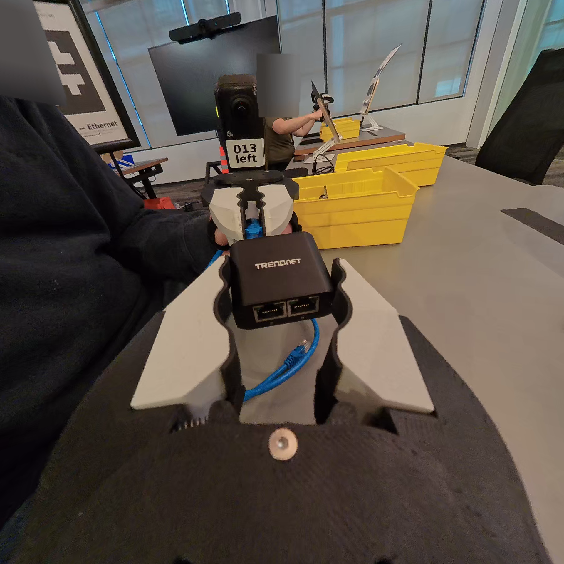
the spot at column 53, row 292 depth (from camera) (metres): 0.24
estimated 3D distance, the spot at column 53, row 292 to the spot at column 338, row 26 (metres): 5.44
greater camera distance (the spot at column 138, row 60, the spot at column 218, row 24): spot at column 138, row 60
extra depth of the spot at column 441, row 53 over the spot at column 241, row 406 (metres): 3.51
